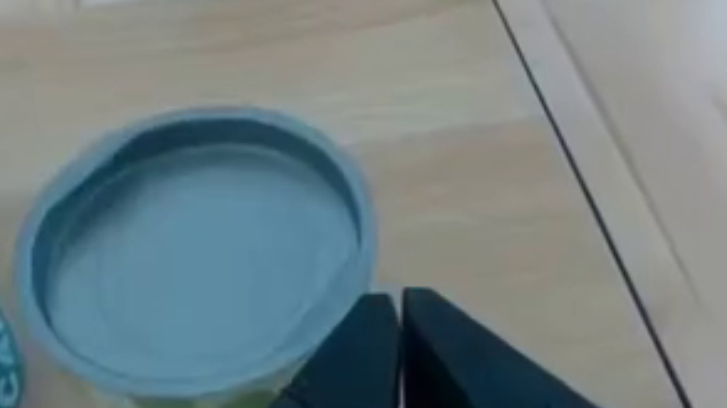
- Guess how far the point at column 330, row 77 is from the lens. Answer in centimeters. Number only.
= 25.9
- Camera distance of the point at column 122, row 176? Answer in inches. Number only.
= 6.1
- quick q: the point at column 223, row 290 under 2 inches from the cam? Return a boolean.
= False
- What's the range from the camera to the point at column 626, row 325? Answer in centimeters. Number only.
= 20.4
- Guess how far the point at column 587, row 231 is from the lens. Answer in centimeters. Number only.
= 22.1
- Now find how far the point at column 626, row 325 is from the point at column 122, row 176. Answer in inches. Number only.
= 5.0
